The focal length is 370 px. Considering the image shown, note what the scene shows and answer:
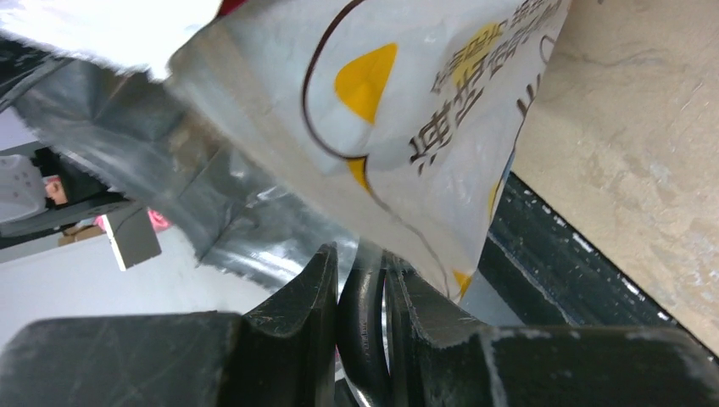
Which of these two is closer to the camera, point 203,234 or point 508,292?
point 203,234

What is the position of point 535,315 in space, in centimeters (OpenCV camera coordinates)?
(15.6, 9.9, 33.8)

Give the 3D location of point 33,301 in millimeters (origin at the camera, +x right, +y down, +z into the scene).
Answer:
(-2169, 604, 2370)

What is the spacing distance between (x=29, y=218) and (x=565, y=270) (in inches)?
21.31

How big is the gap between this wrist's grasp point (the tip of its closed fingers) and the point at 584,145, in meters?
0.209

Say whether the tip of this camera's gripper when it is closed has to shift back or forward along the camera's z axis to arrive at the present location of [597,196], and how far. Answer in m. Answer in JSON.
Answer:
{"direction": "forward", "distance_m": 0.118}

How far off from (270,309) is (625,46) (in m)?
0.260

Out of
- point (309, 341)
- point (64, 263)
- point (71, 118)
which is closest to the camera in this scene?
point (309, 341)

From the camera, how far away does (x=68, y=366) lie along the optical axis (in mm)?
31

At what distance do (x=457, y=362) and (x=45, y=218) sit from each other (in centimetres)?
51.7

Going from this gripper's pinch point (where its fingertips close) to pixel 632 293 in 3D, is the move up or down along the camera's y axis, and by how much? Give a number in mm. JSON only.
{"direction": "down", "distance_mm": 36}

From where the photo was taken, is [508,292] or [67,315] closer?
[508,292]

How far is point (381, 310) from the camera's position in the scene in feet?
0.366

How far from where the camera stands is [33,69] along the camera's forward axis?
13.6cm

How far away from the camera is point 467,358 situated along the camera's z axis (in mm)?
42

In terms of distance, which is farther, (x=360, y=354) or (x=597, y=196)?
(x=597, y=196)

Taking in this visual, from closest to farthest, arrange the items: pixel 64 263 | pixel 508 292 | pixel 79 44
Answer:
pixel 79 44
pixel 508 292
pixel 64 263

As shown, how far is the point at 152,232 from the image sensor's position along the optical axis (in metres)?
1.179

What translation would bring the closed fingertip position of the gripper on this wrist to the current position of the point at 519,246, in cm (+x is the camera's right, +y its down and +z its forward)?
(14.2, 0.8, 18.7)

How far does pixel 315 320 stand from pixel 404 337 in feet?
0.070

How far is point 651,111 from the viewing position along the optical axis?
223 mm

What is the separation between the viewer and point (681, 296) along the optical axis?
0.241 m

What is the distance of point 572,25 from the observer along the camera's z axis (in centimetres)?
24.5

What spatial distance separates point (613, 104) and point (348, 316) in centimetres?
23.5

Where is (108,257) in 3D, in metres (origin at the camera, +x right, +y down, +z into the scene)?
(-1.833, 0.345, 2.584)

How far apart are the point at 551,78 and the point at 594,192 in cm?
8.9

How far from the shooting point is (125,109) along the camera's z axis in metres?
0.176
